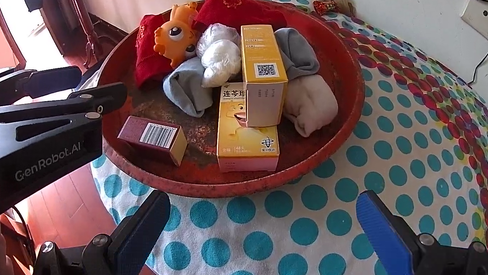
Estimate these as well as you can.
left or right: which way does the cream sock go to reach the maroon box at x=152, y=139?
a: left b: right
a
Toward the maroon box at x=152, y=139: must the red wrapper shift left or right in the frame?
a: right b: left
b
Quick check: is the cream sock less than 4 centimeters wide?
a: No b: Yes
a
